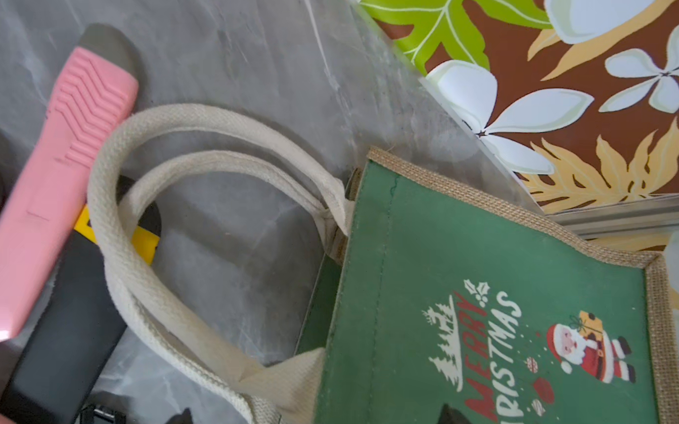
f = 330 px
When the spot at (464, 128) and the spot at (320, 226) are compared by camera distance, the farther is the spot at (464, 128).
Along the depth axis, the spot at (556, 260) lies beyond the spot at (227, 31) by 1.5 inches.
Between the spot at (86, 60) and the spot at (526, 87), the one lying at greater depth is the spot at (526, 87).
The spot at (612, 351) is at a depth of 10.0 inches.
